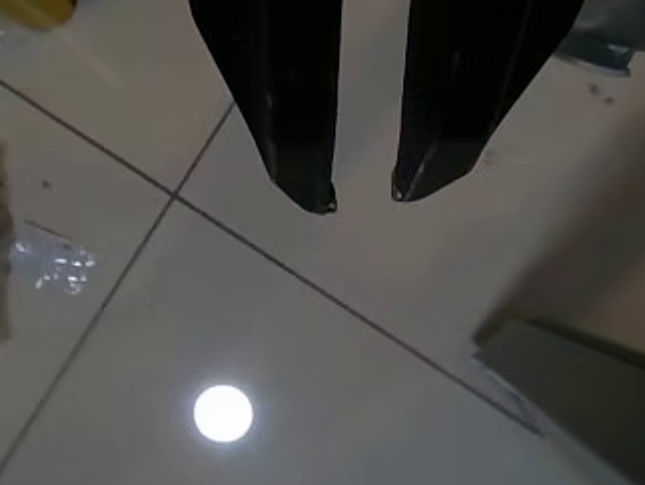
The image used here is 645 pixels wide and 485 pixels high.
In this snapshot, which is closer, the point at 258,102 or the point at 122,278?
the point at 258,102

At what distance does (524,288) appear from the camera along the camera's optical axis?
0.696 meters

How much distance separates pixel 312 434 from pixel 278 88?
64.4cm

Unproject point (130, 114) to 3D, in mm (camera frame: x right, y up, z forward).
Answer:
(-162, 108, 671)

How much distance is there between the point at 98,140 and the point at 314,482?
35.3cm

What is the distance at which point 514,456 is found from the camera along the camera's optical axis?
70.3 cm

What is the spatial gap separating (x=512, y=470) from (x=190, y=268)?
0.337 metres

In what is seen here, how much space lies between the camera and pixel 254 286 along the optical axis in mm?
686

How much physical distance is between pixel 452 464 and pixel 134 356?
298 millimetres

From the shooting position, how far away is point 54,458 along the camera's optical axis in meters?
0.683

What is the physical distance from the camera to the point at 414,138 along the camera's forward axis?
0.092 metres

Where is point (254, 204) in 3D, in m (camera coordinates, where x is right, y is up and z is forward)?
(-0.059, 0.032, 0.683)

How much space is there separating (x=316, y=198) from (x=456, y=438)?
2.105ft

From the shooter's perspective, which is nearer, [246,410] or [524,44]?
[524,44]

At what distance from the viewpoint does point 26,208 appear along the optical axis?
0.662 metres

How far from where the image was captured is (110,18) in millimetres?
667

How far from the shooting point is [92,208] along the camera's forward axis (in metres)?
0.669

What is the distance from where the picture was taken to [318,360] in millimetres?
693

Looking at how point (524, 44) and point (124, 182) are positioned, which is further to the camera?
point (124, 182)

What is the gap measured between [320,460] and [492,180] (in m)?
0.288

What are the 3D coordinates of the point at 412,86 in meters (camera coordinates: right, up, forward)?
(0.010, 0.018, 0.092)
